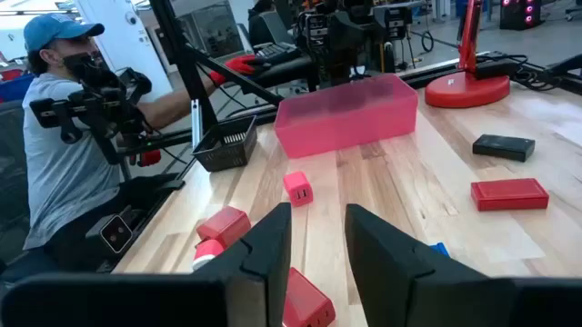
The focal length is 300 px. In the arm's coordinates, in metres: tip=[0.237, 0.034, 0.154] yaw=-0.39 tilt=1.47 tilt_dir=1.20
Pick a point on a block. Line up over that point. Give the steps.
Block: pixel (297, 186)
Going straight down, the gripper lands: below the picture
Error right in the picture ~ -0.037 m
Error up in the picture ~ 0.258 m
Picture right, in the arm's axes = (cos(yaw), sin(yaw)) = (cos(-0.39), sin(-0.39)) = (0.925, -0.380)
Picture up, in the arm's axes = (-sin(yaw), cos(yaw)) = (0.380, 0.925)
Move = error right * picture right + error up * picture up = -0.037 * (0.925, -0.380) + 0.258 * (0.380, 0.925) = (0.064, 0.253) m
New position = tip + move = (0.237, 0.034) + (0.064, 0.253) = (0.301, 0.287) m
Distance to move = sqrt(0.064**2 + 0.253**2) = 0.261 m
Already lined up (within 0.02 m)? 0.261 >= 0.02, so no
